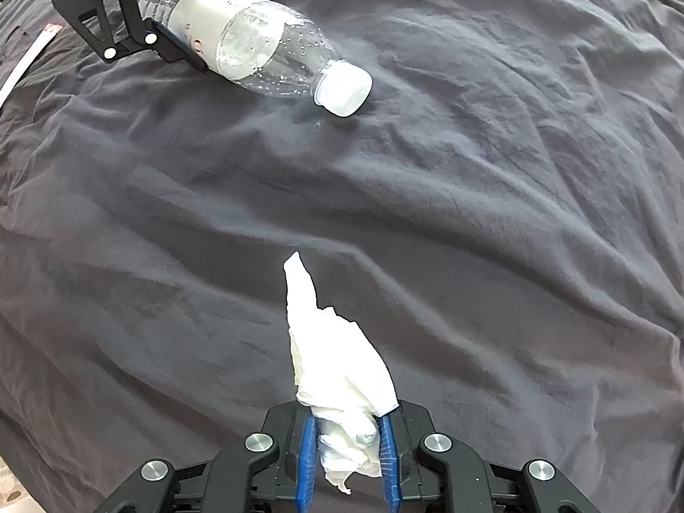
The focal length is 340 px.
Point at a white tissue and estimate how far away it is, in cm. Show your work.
Pixel: (341, 377)
Edges: (295, 383), (377, 352)
Apparent span = sqrt((377 - 295)**2 + (383 - 352)**2) = 88 px
Actual span ~ 2.6 cm
Depth = focal length * actual span / apparent span = 340 * 2.6 / 88 = 10.0 cm
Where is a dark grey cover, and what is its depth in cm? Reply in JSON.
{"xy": [550, 215], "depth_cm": 16.3}
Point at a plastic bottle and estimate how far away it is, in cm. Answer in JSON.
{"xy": [249, 38], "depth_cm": 13.7}
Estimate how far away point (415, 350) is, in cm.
16.5
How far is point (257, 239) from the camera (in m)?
0.174
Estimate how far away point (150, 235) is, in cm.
18.1
